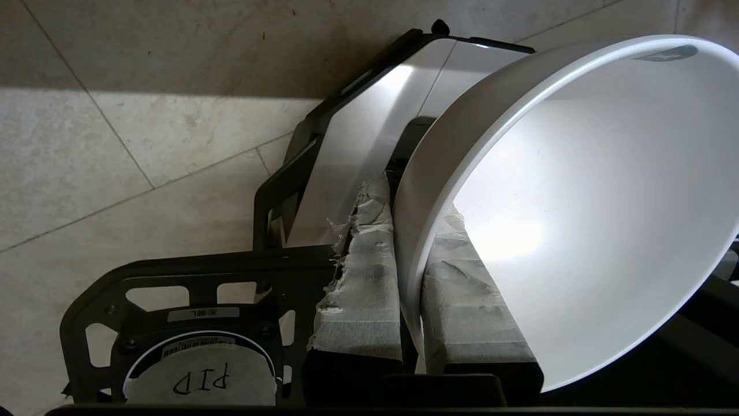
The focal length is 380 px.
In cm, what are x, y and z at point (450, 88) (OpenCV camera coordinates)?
(9.3, -14.7, 44.0)

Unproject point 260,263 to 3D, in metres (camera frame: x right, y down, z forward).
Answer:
(-0.074, 0.033, 0.253)

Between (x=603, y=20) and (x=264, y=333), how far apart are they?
0.847 m

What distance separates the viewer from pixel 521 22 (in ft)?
2.244

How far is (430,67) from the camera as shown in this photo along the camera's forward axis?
42.4 cm

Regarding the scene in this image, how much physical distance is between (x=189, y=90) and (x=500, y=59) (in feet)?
1.495

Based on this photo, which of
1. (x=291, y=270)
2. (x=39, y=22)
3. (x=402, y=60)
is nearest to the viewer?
(x=291, y=270)

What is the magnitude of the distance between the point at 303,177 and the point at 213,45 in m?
0.276

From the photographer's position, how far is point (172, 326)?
225 mm

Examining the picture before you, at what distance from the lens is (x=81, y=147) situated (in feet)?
1.877

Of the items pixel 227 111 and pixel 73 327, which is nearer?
pixel 73 327

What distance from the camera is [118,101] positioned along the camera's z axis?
560 mm

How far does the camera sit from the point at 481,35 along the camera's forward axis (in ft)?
2.210

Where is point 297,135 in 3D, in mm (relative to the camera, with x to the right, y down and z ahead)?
(-109, -117, 560)

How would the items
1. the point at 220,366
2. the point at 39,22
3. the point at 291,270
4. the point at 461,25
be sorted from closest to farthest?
1. the point at 220,366
2. the point at 291,270
3. the point at 39,22
4. the point at 461,25

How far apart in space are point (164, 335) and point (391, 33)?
574 mm

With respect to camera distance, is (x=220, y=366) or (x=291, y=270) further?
(x=291, y=270)

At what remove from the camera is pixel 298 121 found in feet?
2.130

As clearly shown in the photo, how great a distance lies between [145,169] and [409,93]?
1.492 feet

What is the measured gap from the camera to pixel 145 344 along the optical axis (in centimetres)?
22.0

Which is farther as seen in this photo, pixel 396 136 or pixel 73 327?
pixel 396 136

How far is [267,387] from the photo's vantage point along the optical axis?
218 mm

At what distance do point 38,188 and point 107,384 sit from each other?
512 mm
